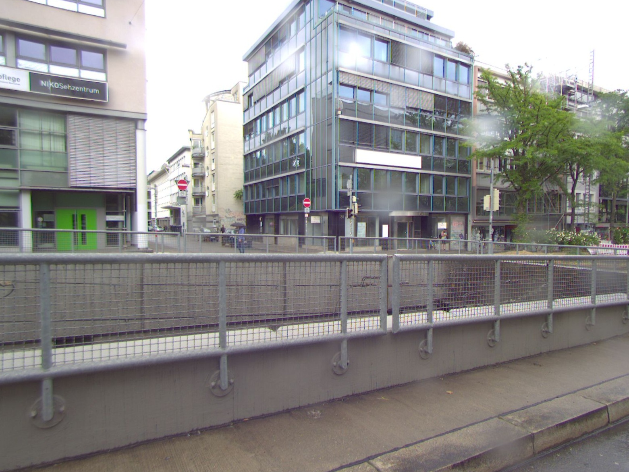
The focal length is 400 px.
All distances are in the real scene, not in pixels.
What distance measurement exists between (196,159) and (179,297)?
53.2 meters

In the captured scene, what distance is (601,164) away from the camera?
103 ft

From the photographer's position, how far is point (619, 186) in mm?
41210

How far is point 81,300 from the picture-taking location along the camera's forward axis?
30.2 ft

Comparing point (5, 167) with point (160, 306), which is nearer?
point (160, 306)

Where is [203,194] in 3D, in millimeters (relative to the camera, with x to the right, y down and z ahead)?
(-16352, -5955, 58566)

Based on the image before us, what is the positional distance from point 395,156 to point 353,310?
19204 millimetres

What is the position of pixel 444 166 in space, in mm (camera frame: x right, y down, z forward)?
(10939, -5620, 33480)

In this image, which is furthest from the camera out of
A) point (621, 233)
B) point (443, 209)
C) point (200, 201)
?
point (200, 201)

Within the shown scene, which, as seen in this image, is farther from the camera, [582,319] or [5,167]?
[5,167]

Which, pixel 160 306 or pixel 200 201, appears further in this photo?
pixel 200 201

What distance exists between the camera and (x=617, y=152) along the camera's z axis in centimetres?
3354

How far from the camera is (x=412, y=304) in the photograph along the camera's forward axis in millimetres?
14678

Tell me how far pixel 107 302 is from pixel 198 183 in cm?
5308

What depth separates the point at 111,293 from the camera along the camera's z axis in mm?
9400

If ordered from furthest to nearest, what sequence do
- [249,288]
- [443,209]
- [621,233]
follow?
[621,233] → [443,209] → [249,288]

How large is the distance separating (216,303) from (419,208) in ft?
78.9

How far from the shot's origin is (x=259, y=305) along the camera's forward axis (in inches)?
452

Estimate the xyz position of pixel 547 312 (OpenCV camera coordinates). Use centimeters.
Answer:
(276, 87, 472)

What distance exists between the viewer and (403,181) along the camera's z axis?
38.1m

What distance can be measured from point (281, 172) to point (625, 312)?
2955 cm

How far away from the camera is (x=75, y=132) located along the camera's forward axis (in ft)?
63.7

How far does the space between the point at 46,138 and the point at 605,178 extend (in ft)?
133
